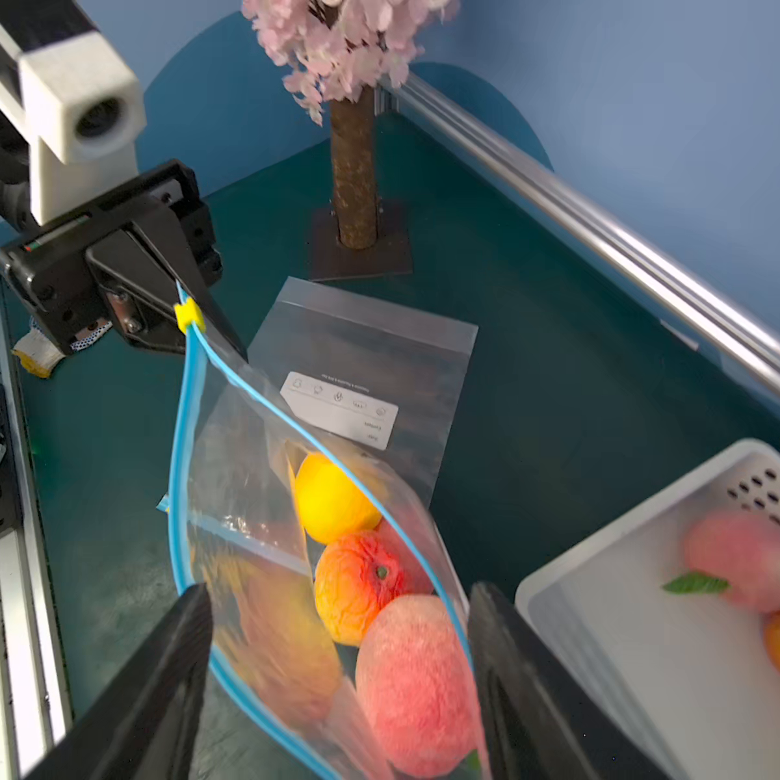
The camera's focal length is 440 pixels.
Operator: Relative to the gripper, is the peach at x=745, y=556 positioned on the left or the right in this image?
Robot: right
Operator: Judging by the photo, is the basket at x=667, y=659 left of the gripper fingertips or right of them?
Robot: right
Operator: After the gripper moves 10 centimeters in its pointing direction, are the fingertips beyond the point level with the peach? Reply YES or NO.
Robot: NO
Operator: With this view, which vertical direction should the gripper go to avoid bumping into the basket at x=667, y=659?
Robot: up
